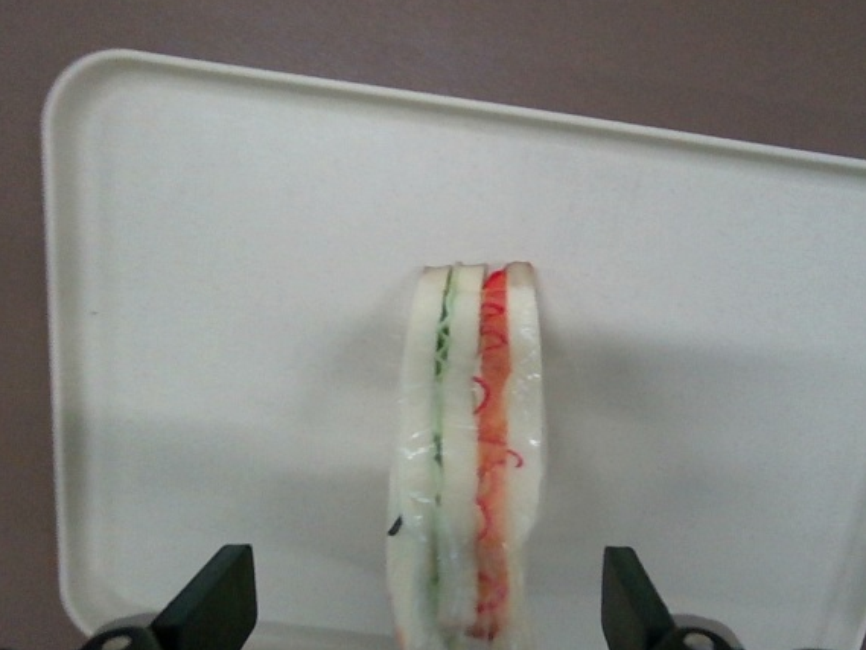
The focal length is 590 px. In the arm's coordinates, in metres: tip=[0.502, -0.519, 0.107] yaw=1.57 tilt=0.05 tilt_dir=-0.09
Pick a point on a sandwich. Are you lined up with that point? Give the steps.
Sandwich: pixel (468, 480)
Going straight down, the gripper lands at: (441, 496)
Offset right in the picture ≈ 0.009 m
Offset up in the picture ≈ 0.006 m
Picture right, in the arm's axes = (cos(yaw), sin(yaw)) = (cos(1.57), sin(1.57)) = (0.001, 1.000)
Picture up, in the arm's axes = (-sin(yaw), cos(yaw)) = (-1.000, 0.001)
Move = offset right × picture right + offset up × picture up = 0.009 × (0.001, 1.000) + 0.006 × (-1.000, 0.001) = (-0.006, 0.009) m
Target = tip + move = (0.502, -0.519) + (-0.006, 0.009) = (0.496, -0.510) m
Length of the move = √((-0.006)² + 0.009²) = 0.011 m
Lined up (within 0.02 m)? 0.011 < 0.02, so yes
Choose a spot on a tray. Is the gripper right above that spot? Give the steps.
Tray: pixel (215, 296)
Going straight down, the gripper lands at: (441, 496)
Offset right in the picture ≈ -0.099 m
Offset up in the picture ≈ 0.063 m
Picture right, in the arm's axes = (cos(yaw), sin(yaw)) = (cos(1.57), sin(1.57)) = (0.001, 1.000)
Picture up, in the arm's axes = (-sin(yaw), cos(yaw)) = (-1.000, 0.001)
Move = offset right × picture right + offset up × picture up = -0.099 × (0.001, 1.000) + 0.063 × (-1.000, 0.001) = (-0.063, -0.099) m
Target = tip + move = (0.502, -0.519) + (-0.063, -0.099) = (0.439, -0.618) m
Length of the move = √((-0.063)² + (-0.099)²) = 0.117 m
Lined up (within 0.02 m)? 0.117 ≥ 0.02, so no
